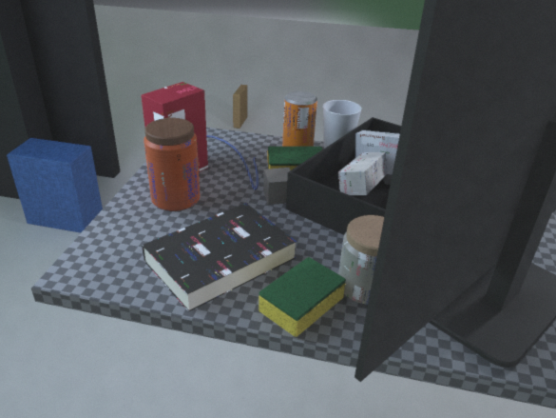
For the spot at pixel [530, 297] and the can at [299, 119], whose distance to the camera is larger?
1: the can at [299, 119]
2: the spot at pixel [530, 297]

1

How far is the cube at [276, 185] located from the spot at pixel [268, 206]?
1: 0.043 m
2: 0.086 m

1

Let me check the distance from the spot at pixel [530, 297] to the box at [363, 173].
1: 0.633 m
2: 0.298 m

2

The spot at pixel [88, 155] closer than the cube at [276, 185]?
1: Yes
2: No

2

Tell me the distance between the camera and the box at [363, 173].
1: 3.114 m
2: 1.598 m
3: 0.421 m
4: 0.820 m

4

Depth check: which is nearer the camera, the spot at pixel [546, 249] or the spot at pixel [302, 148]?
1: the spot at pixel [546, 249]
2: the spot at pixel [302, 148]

1

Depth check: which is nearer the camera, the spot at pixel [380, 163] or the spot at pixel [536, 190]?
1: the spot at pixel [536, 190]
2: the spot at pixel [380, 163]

1

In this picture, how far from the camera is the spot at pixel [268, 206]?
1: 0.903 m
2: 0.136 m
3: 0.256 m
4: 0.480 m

1

